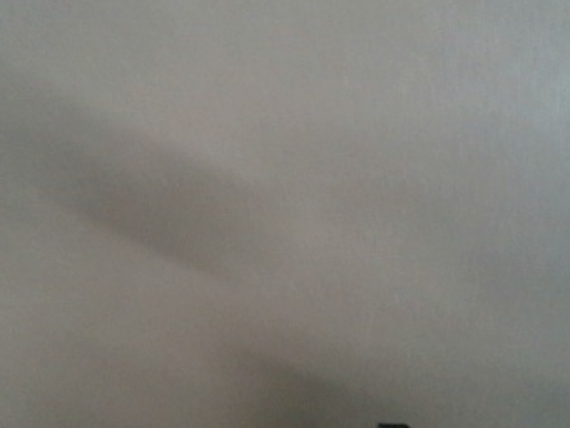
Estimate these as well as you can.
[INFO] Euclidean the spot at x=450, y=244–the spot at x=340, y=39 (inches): 3.4
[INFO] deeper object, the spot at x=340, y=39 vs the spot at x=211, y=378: spot at x=211, y=378
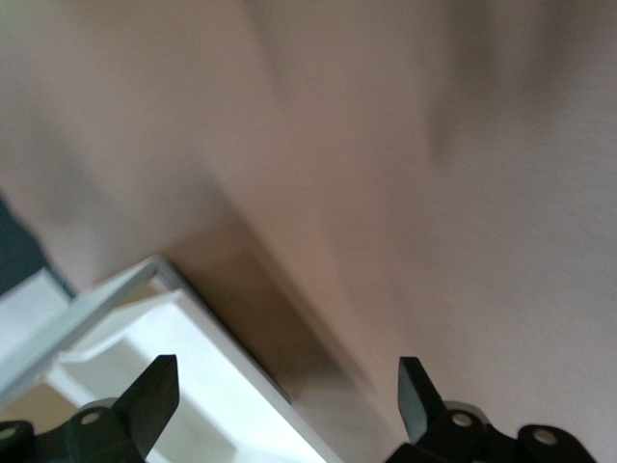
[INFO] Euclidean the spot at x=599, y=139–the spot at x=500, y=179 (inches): 1.6
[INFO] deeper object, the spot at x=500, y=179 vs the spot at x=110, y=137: spot at x=110, y=137
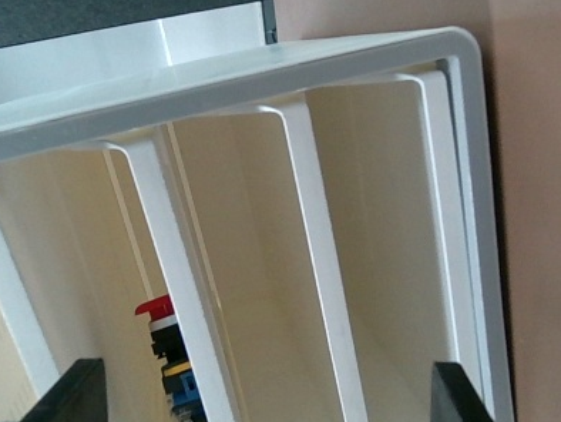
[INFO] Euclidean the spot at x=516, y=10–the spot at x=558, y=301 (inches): 4.9
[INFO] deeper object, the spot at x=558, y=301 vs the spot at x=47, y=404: spot at x=558, y=301
